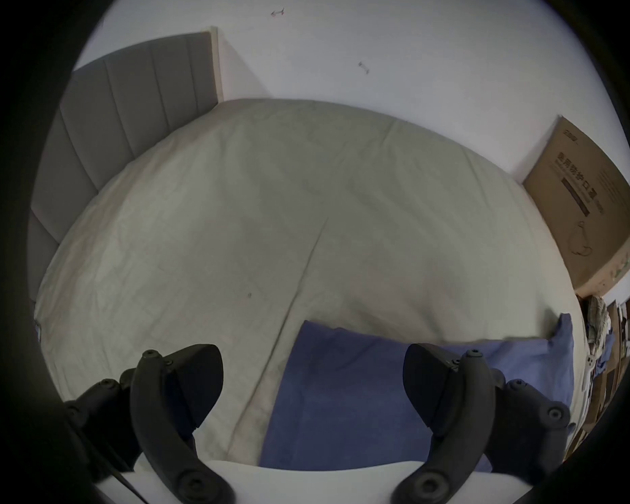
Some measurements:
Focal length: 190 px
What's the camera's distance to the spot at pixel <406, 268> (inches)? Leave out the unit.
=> 7.4
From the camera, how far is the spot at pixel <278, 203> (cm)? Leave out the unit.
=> 22.7
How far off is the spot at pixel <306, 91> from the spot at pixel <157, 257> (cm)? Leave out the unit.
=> 78.5
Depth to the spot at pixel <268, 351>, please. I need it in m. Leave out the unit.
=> 0.135
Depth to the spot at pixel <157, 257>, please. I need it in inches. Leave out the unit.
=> 6.7
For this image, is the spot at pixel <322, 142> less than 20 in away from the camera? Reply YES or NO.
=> YES
